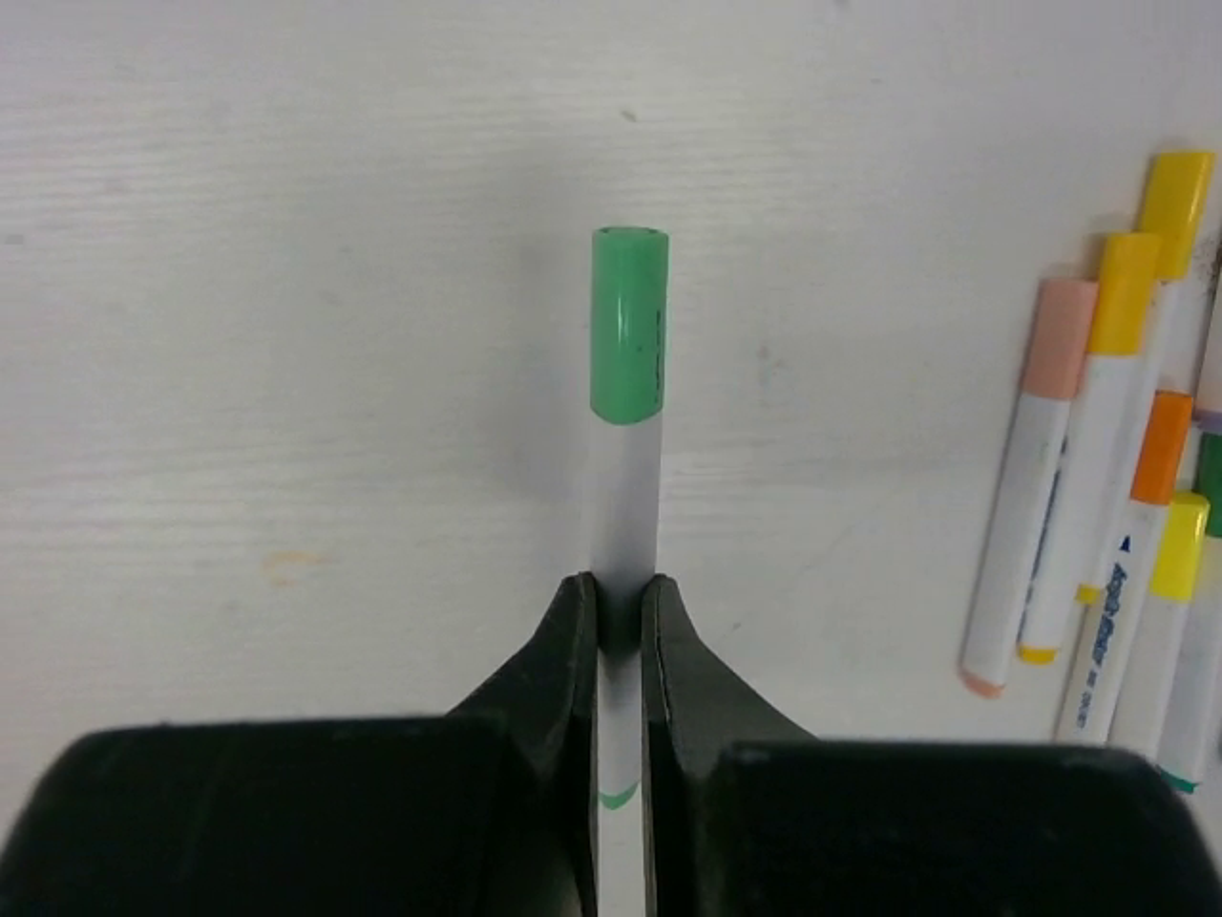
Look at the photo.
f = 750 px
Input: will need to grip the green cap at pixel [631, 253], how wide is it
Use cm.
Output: 1.1 centimetres
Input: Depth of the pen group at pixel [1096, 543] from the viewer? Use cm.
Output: Its depth is about 21.0 centimetres.
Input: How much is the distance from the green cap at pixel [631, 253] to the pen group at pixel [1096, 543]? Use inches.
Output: 6.8 inches or so.
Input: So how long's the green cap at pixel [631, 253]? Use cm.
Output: About 3.1 centimetres.
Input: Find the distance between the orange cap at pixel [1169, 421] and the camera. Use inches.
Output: Roughly 7.9 inches from the viewpoint.
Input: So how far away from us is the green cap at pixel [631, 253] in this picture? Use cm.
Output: Looks like 11.1 centimetres.
